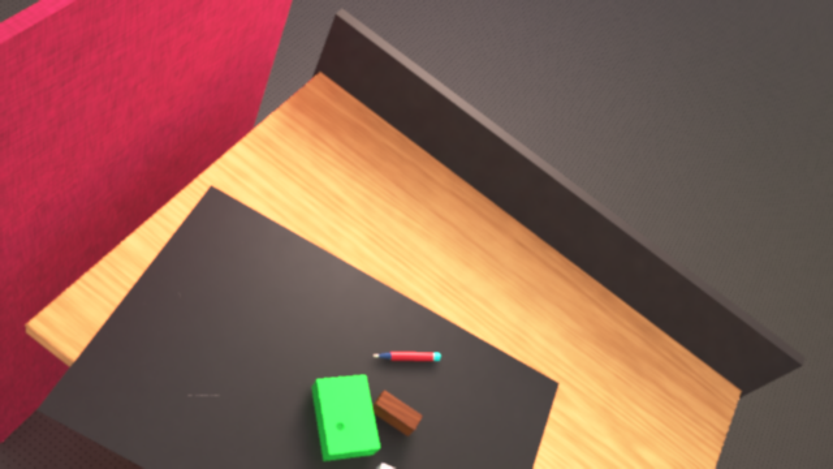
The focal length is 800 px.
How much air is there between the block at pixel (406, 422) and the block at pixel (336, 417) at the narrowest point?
About 0.3 inches

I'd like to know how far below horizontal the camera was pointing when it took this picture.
About 52°

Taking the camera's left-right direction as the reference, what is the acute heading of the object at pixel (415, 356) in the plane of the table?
About 7°

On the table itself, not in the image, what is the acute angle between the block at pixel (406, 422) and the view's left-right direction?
About 28°

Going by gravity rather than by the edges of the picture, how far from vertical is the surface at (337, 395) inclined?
About 90°

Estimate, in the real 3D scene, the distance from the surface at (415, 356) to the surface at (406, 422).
About 4.6 inches

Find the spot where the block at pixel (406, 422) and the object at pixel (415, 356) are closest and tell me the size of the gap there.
About 2.4 inches

